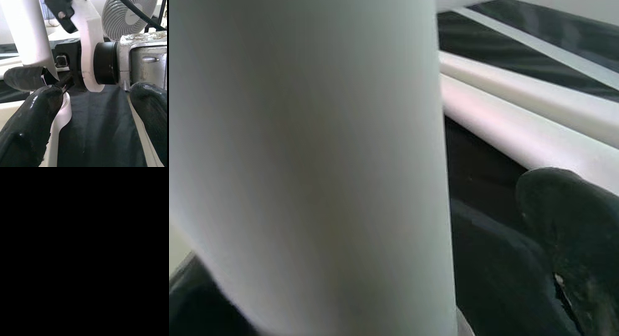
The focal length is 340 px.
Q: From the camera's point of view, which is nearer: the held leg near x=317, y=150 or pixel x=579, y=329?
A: the held leg near x=317, y=150
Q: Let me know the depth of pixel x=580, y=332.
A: roughly 0.07m
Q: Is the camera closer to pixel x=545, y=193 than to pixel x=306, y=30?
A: no
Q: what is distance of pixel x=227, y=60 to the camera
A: roughly 0.04m
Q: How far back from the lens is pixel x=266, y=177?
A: roughly 0.05m
